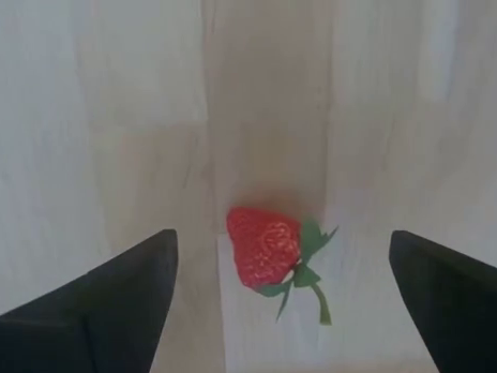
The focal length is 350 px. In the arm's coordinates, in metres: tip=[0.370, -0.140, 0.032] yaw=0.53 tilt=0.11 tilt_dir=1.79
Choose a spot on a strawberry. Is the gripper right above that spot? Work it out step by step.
Strawberry: at (267, 249)
Spot straight below the gripper: (273, 237)
Gap right in the picture ~ -0.002 m
Gap up in the picture ~ -0.003 m
Picture right, in the arm's axes = (cos(yaw), sin(yaw)) = (cos(0.53), sin(0.53)) = (0.863, 0.506)
Picture up, in the arm's axes = (-sin(yaw), cos(yaw)) = (-0.506, 0.863)
Move = gap right * picture right + gap up * picture up = -0.002 * (0.863, 0.506) + (-0.003) * (-0.506, 0.863) = (0.000, -0.004) m
Target = tip + move = (0.370, -0.140) + (0.000, -0.004) = (0.370, -0.144) m
Distance to move = sqrt(0.000**2 + (-0.004)**2) = 0.004 m
Lined up (within 0.02 m)? 0.004 < 0.02, so yes
